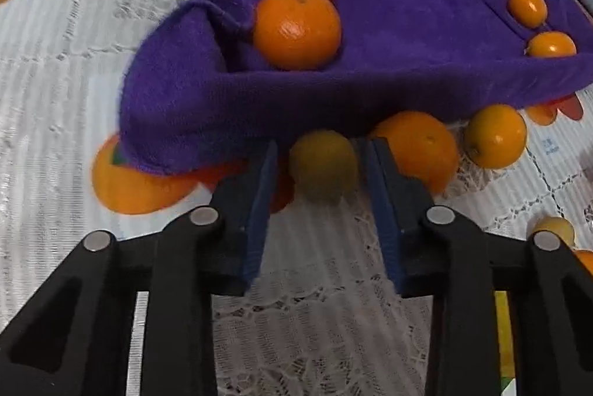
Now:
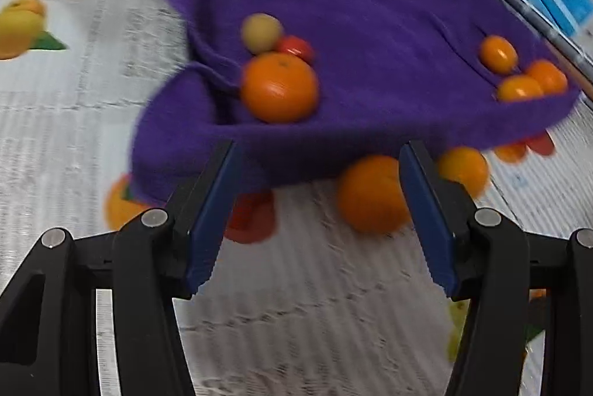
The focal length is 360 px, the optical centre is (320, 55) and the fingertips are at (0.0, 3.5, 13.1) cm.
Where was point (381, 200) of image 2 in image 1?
[421, 163]
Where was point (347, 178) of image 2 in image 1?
[379, 136]
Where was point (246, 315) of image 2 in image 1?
[257, 302]
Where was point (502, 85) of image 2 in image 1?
[533, 40]
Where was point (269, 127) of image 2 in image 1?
[285, 75]
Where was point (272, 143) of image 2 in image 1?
[289, 94]
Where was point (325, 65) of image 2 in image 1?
[347, 5]
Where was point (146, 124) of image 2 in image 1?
[140, 73]
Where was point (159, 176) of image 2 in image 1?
[155, 135]
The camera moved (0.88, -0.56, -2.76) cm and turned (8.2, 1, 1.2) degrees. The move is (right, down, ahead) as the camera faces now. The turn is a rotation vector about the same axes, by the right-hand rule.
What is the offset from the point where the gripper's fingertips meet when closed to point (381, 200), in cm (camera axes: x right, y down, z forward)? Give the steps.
Match in image 1: (421, 163)
Lens distortion: small
Without the rotation = (421, 163) rotated by (-8.2, -1, -1.2) degrees = (423, 219)
Shift in x = 423 - 381 = 42 px
Pixels from centre = 423 - 320 = 103 px
Depth = (focal length × move right - pixels from centre × move ahead) / shift = (360 × 0.88 - 103 × (-2.76)) / 42 = (316.8 - (-284.28)) / 42 = 601.08 / 42 = 14.3 cm
Right of the camera ≈ 2.6 cm
Down from the camera ≈ 6.2 cm
Offset = (right, down, depth) - fingertips = (2.6, 6.2, 14.3) - (0.0, 3.5, 13.1) = (2.6, 2.7, 1.2) cm
Is that point where the fingertips would close? no
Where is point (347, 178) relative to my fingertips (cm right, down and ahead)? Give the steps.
Match in image 1: (379, 136)
Lens distortion: small
Without the rotation = (379, 136) rotated by (-8.2, -1, -1.2) degrees = (377, 191)
Shift in x = 377 - 347 = 30 px
Pixels from centre = 377 - 320 = 57 px
Depth = (focal length × move right - pixels from centre × move ahead) / shift = (360 × 0.88 - 57 × (-2.76)) / 30 = (316.8 - (-157.32)) / 30 = 474.12 / 30 = 15.8 cm
Right of the camera ≈ 1.3 cm
Down from the camera ≈ 5.6 cm
Offset = (right, down, depth) - fingertips = (1.3, 5.6, 15.8) - (0.0, 3.5, 13.1) = (1.3, 2.1, 2.7) cm
Is that point where the fingertips would close? no
